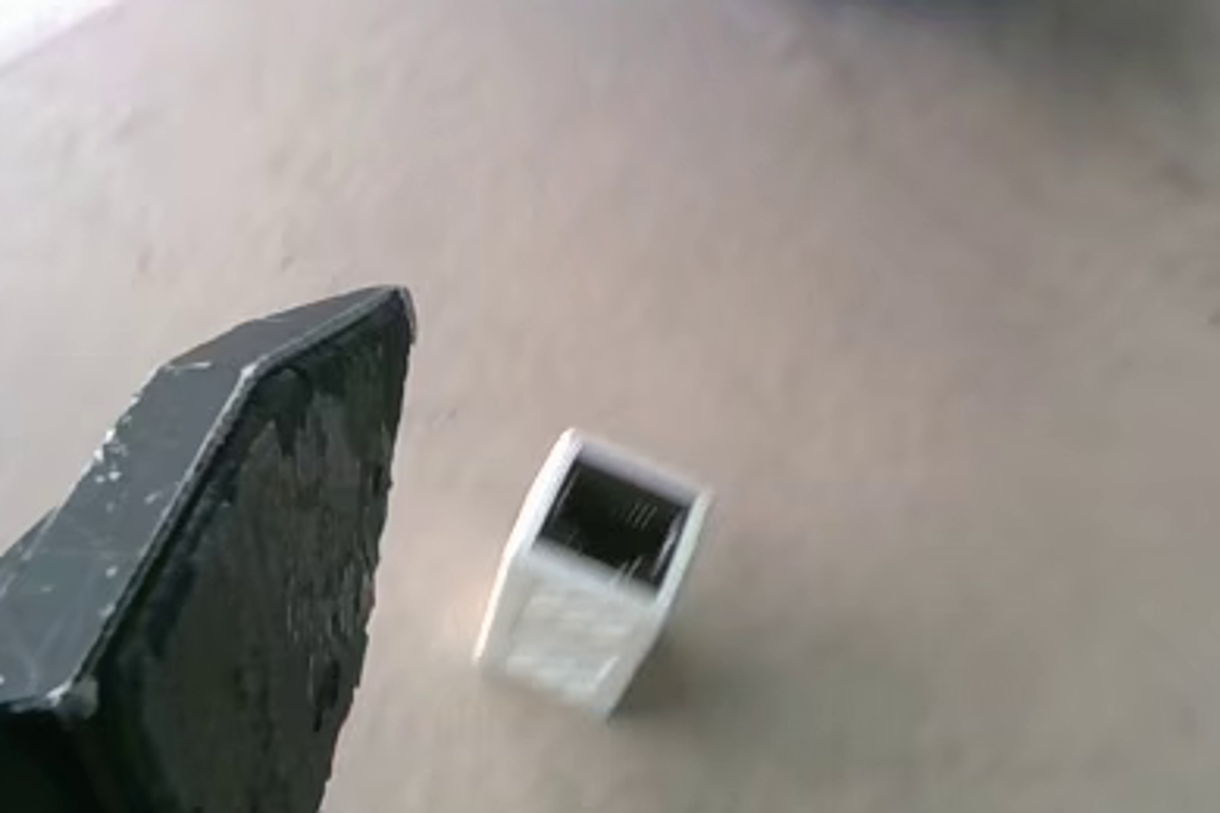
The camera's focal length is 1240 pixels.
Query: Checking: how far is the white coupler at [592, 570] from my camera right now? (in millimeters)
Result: Roughly 131mm
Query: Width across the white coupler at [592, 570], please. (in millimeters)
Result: Roughly 18mm
